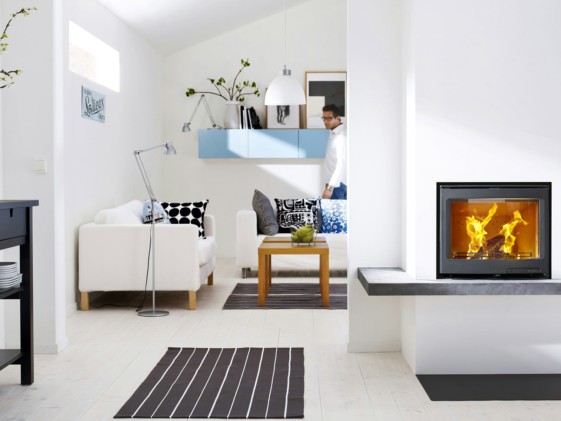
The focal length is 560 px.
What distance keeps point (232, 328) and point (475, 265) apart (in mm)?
1778

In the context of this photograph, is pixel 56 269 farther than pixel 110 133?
No

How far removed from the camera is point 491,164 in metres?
2.81

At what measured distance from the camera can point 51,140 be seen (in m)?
3.23

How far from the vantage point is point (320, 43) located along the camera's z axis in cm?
698

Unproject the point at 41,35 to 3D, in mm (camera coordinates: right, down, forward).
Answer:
(-1368, -1000, 3186)

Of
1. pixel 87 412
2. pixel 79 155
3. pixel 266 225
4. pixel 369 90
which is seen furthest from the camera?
pixel 266 225

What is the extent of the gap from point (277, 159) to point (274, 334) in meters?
3.67

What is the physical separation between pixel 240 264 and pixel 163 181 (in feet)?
6.67

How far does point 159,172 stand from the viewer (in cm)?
699

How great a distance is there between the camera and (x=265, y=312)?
4.32 m

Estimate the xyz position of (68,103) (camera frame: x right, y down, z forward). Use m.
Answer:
(-1.63, -0.82, 4.29)

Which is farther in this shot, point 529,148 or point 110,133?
point 110,133

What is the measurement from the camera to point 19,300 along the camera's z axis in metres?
3.27

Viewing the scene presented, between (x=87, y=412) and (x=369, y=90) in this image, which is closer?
(x=87, y=412)

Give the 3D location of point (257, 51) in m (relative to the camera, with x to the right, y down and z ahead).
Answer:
(-0.29, -2.02, 7.02)

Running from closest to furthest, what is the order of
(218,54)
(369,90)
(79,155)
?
(369,90)
(79,155)
(218,54)

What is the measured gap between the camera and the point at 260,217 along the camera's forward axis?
5931 millimetres

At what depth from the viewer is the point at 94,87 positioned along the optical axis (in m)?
4.80

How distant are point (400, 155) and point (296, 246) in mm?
1697

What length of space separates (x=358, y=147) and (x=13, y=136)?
1999 millimetres

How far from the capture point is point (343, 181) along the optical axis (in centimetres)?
652

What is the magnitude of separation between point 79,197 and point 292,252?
5.84 ft
